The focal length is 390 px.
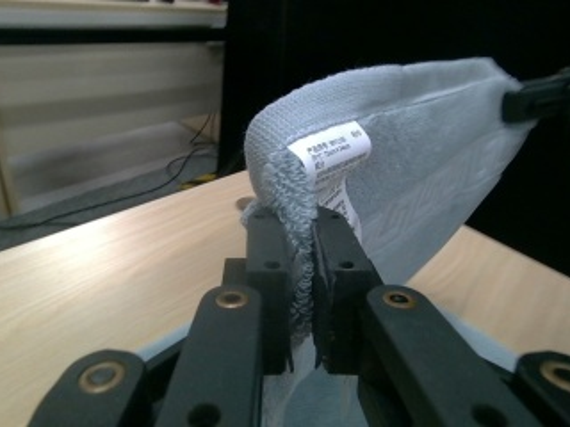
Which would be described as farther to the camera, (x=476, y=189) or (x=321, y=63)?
(x=321, y=63)

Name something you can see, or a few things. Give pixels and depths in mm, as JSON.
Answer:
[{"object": "white care label", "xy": [330, 153], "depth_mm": 120}]

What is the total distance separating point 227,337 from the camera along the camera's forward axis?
0.200 feet

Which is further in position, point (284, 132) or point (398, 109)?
point (398, 109)

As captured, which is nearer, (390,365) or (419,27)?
(390,365)

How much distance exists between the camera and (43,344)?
12.40 inches

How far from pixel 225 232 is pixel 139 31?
2.721 ft

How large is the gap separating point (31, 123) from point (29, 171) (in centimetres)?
42.9

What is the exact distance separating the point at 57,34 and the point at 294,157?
3.342 ft

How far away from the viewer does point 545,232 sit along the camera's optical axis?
39.15 inches

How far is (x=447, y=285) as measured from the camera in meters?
0.495

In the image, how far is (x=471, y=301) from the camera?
1.568 ft

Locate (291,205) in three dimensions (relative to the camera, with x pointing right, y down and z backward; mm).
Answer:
(1, -2, -102)

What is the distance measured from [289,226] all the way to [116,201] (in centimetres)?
168.5

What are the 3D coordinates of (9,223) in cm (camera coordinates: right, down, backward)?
(-102.6, 3.7, -136.1)

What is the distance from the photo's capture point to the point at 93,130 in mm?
1520

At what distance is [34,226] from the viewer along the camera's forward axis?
4.503ft

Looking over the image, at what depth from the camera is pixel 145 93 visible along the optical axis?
5.371 ft
